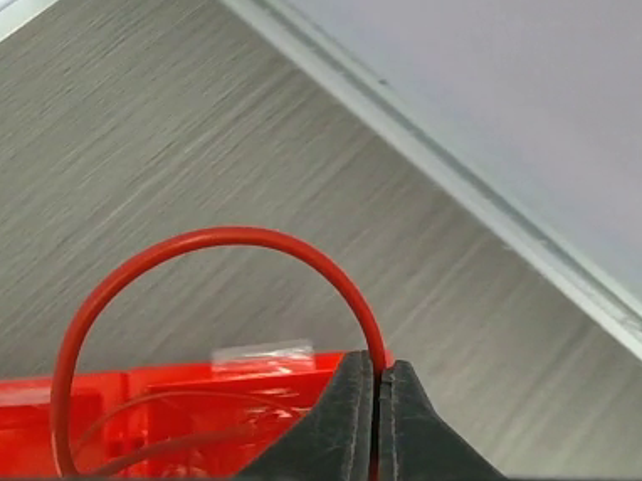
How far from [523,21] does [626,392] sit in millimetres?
218

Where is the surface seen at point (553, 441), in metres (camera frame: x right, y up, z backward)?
(0.133, -0.115, -0.358)

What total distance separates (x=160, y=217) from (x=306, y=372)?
0.169 meters

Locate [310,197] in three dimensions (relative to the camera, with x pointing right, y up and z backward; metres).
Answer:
(-0.006, 0.026, -0.422)

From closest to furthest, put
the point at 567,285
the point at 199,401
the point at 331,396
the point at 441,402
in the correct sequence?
the point at 331,396
the point at 199,401
the point at 441,402
the point at 567,285

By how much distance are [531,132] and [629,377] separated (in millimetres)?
159

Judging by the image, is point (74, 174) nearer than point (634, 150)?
No

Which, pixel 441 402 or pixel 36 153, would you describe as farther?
pixel 36 153

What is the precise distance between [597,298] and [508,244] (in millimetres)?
65

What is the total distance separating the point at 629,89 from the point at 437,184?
0.137 m

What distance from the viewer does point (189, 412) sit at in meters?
0.330

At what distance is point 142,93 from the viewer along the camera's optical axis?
455mm

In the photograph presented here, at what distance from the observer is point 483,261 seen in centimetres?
40.2

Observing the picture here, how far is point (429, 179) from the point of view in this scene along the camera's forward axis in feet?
1.392

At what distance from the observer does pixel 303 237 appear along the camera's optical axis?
0.410 meters

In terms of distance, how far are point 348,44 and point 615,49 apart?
209 mm

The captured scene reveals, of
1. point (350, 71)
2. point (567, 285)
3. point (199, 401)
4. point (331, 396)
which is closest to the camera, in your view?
point (331, 396)

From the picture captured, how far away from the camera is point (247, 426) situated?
360 millimetres

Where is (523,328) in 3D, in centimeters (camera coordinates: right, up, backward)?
(12.2, -5.3, -38.4)

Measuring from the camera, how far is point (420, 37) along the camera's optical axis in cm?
41.4

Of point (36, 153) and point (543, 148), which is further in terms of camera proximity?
point (36, 153)

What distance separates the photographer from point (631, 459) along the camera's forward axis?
353 millimetres

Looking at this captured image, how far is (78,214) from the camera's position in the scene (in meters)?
0.421
